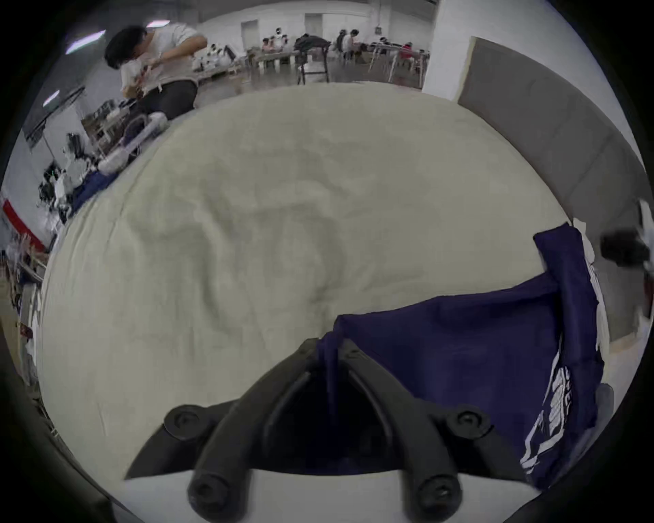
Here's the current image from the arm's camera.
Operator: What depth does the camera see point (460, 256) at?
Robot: 17.3 centimeters
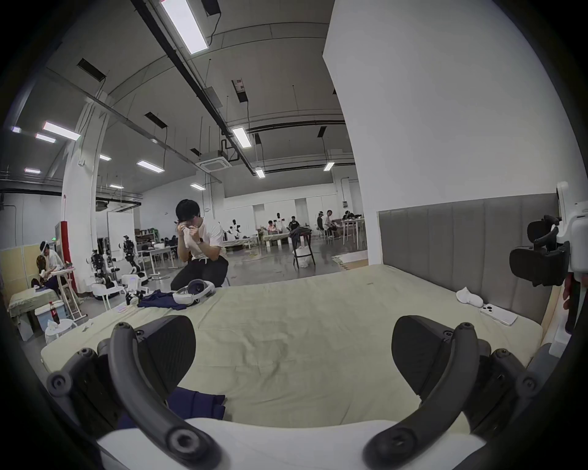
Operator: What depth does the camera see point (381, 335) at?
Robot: 43.3 centimeters
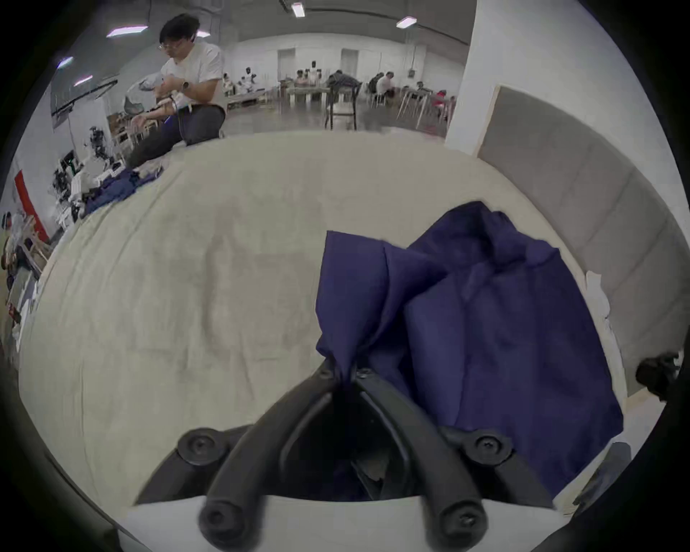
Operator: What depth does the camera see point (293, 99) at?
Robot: 452.8 centimeters
